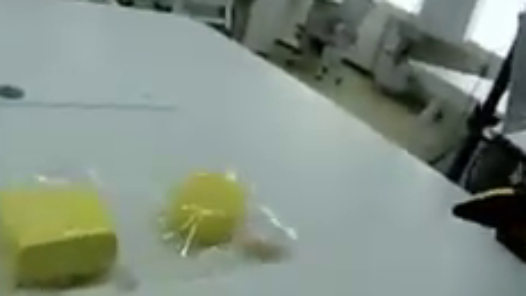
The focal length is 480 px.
Prompt: Looking from the camera, on which side of the squarer block at pixel (53, 233) would you fail to find the rounder block at pixel (206, 208), left or right?
Response: left

Prompt: Starting at the rounder block at pixel (206, 208) and applying the offset to the squarer block at pixel (53, 233) twice, on which side of the squarer block at pixel (53, 233) do you land, right or left?
Response: left

